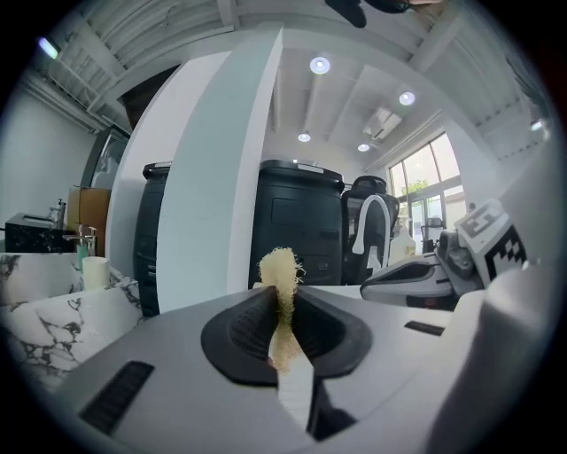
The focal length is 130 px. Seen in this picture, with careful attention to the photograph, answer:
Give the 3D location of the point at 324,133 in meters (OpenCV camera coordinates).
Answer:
(1.945, -4.052, 5.221)

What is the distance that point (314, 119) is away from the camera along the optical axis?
4630 millimetres

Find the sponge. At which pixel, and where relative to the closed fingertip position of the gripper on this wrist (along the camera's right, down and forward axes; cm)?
[280,268], offset (-0.9, -1.9, -1.0)

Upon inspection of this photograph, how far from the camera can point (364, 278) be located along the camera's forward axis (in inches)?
31.33

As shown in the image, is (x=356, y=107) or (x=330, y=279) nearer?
(x=330, y=279)

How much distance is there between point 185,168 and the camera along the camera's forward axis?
0.966 ft

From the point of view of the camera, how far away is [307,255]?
0.61 meters

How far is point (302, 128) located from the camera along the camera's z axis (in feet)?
17.13

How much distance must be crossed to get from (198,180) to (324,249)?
1.938ft

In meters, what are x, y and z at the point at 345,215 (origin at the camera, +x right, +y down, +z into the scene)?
(0.423, -0.054, 0.840)

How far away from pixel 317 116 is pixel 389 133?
294.5 centimetres

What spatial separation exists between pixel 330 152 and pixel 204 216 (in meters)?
6.39

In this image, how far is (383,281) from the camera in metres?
0.13

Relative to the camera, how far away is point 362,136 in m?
4.62

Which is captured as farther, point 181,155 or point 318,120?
point 318,120

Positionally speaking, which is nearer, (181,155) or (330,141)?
(181,155)

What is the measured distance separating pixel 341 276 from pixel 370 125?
6065 mm

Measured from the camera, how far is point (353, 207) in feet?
2.73
